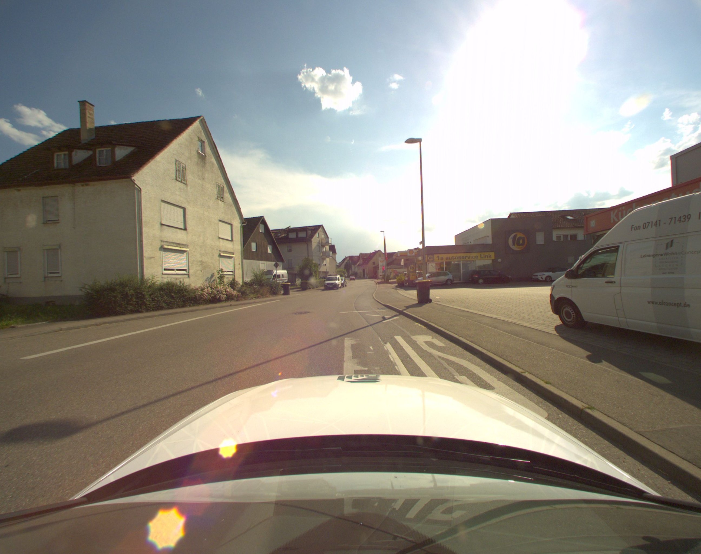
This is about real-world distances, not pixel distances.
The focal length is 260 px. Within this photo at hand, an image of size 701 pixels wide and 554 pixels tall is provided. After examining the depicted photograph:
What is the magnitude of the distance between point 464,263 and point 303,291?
17929 mm

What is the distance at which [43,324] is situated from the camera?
9410 mm

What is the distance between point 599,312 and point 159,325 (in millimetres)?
12495

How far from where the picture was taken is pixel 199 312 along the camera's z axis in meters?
12.7

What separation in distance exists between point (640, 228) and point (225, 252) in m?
22.3

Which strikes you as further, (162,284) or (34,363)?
(162,284)

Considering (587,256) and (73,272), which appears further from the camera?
(73,272)

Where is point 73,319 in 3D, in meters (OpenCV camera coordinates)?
(-11.13, 1.72, 10.35)

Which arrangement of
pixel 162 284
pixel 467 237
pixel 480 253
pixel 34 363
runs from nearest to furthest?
pixel 34 363, pixel 162 284, pixel 480 253, pixel 467 237

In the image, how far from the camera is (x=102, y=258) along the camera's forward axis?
13.5 m

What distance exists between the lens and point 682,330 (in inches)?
156

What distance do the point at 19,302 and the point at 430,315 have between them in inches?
828

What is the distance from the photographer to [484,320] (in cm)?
718

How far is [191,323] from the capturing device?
9371 mm

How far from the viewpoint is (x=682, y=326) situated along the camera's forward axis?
3929mm

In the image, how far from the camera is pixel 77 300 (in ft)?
44.7

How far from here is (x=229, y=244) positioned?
21447mm

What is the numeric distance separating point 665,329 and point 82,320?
16.7 m

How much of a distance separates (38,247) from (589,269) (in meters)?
23.2

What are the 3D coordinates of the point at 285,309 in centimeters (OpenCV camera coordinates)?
(-345, 163, 1286)

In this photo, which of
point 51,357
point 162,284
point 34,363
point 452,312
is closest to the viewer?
point 34,363

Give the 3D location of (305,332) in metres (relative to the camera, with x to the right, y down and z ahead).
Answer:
(-1.35, 1.53, 7.11)

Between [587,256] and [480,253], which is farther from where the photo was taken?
[480,253]
